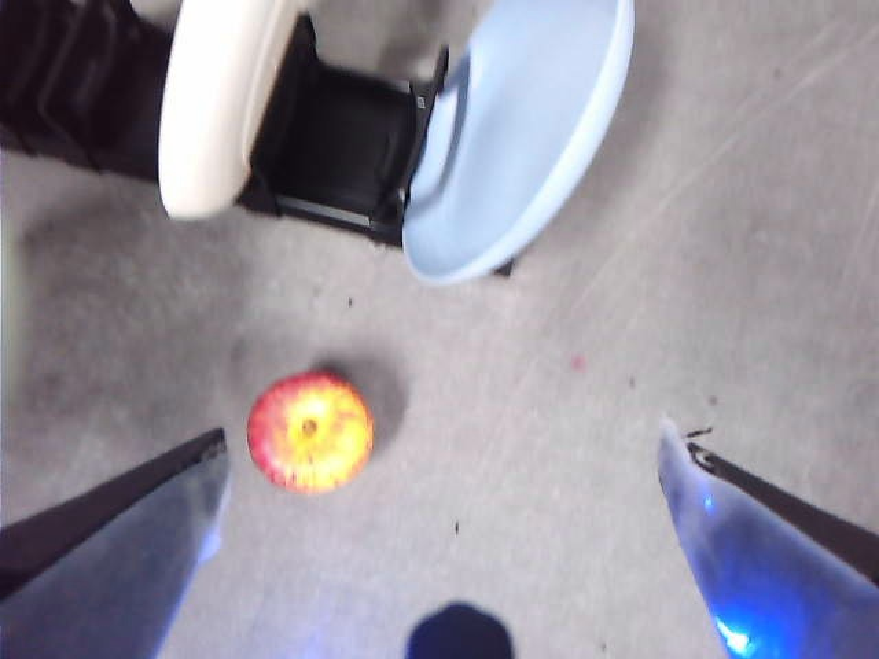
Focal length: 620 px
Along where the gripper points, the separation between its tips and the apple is 19.0 cm.
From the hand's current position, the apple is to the left.
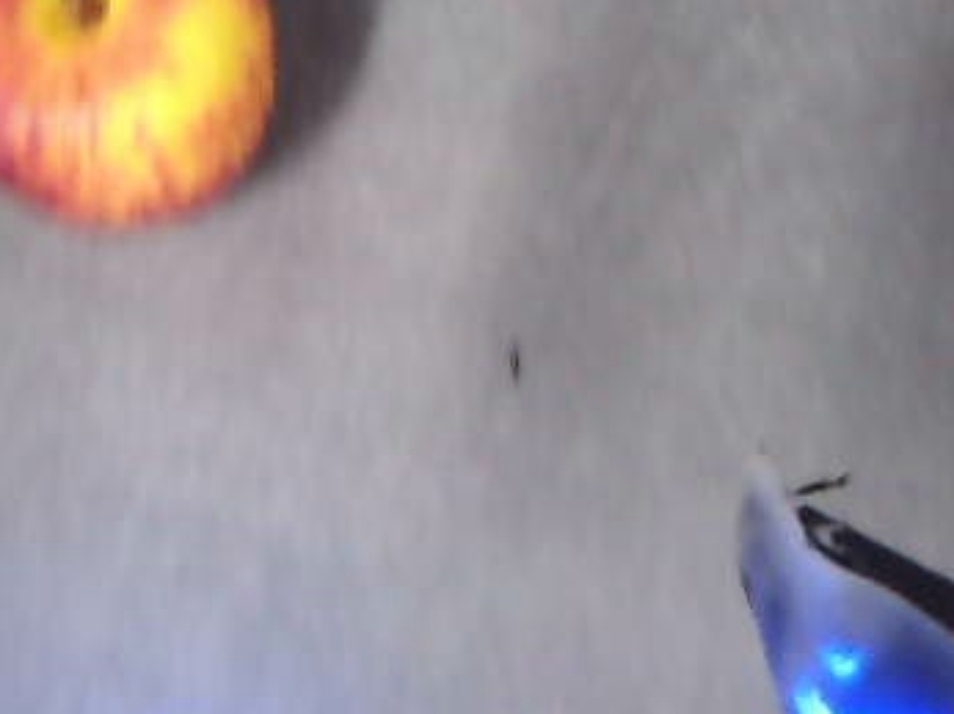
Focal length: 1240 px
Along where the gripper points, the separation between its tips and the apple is 12.2 cm.
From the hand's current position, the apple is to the left.
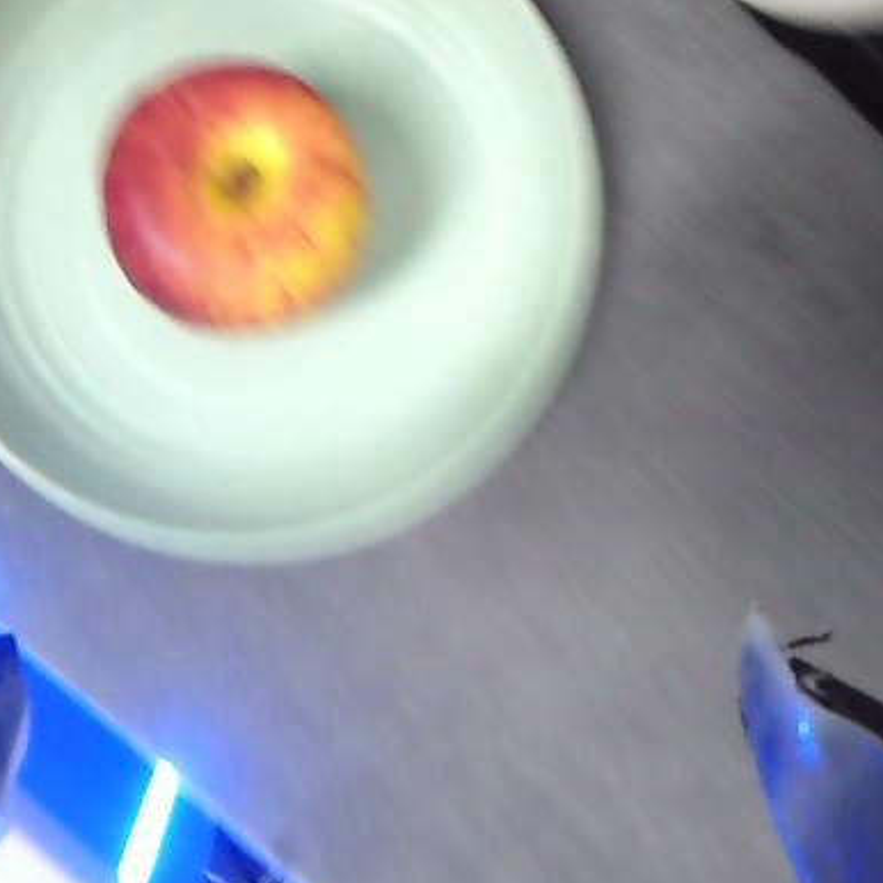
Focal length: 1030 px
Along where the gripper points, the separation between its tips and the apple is 14.7 cm.
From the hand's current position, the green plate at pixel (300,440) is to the left.
